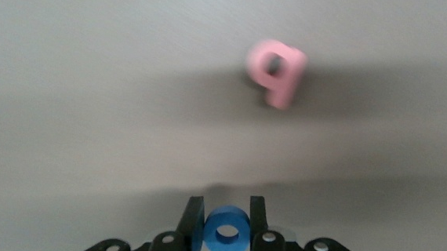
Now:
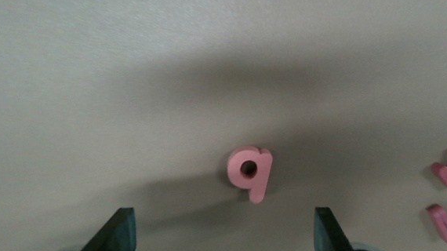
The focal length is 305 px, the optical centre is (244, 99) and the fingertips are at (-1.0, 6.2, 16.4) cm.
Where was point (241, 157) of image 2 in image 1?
[268, 48]
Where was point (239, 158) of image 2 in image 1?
[265, 49]
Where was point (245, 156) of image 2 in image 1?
[272, 48]
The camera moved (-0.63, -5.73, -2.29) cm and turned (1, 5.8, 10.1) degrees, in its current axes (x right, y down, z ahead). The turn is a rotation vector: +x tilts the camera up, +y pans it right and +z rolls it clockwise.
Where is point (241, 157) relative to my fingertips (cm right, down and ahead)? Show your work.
Same point in image 1: (268, 48)
Lens distortion: small
Corrected for the turn = (268, 48) rotated by (-1, -5.8, -10.1) degrees = (228, 53)
Shift in y = 53 - 157 = -104 px
Pixels from centre = 53 - 99 = -46 px
Depth = (focal length * move down - pixels from centre * move ahead) / shift = (305 * (-5.73) - (-46) * (-2.29)) / (-104) = (-1747.65 - 105.34) / (-104) = -1852.99 / (-104) = 17.8 cm
Right of the camera = (x - centre x) * depth / focal length = (241 - 244) * 17.8 / 305 = -0.2 cm
Down from the camera = (y - centre y) * depth / focal length = (157 - 99) * 17.8 / 305 = 3.4 cm
From the fingertips = (right, down, depth) - fingertips = (-0.2, 3.4, 17.8) - (-1.0, 6.2, 16.4) = (0.8, -2.8, 1.4) cm
Is that point where the fingertips would close? no
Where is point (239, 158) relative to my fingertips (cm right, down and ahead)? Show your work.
Same point in image 1: (265, 49)
Lens distortion: small
Corrected for the turn = (265, 49) rotated by (-1, -5.8, -10.1) degrees = (226, 54)
Shift in y = 54 - 158 = -104 px
Pixels from centre = 54 - 99 = -45 px
Depth = (focal length * move down - pixels from centre * move ahead) / shift = (305 * (-5.73) - (-45) * (-2.29)) / (-104) = (-1747.65 - 103.05) / (-104) = -1850.7 / (-104) = 17.8 cm
Right of the camera = (x - centre x) * depth / focal length = (239 - 244) * 17.8 / 305 = -0.3 cm
Down from the camera = (y - centre y) * depth / focal length = (158 - 99) * 17.8 / 305 = 3.4 cm
From the fingertips = (right, down, depth) - fingertips = (-0.3, 3.4, 17.8) - (-1.0, 6.2, 16.4) = (0.7, -2.8, 1.4) cm
Is that point where the fingertips would close? no
